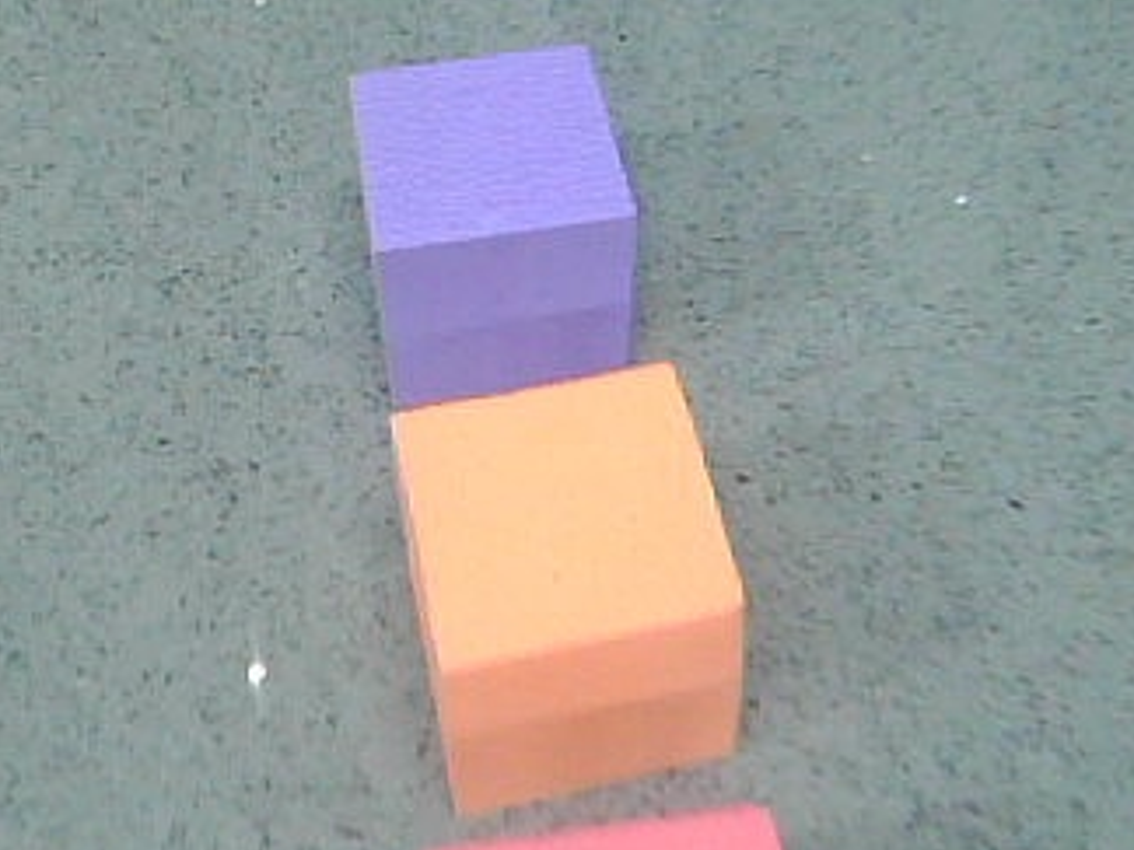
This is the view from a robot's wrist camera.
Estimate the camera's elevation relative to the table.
approx. 13.4 inches
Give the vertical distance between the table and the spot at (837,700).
approx. 0.0 inches
